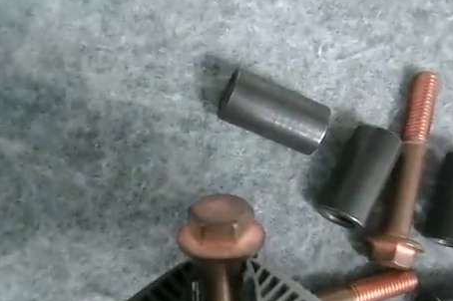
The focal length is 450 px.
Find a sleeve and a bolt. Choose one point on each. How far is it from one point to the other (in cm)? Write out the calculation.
Sleeve: pixel (273, 111), depth: about 14.5 cm
Bolt: pixel (222, 237), depth: about 11.2 cm
Difference in the image plane: about 4.1 cm
Depth difference = 14.5 - 11.2 = 3.3 cm
Straight-line distance = sqrt(difference in the image plane^2 + depth difference^2) = sqrt(4.1^2 + 3.3^2) = 5.3 cm
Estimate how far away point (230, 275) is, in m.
0.118
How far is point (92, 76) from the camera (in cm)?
14.5
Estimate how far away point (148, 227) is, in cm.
14.8
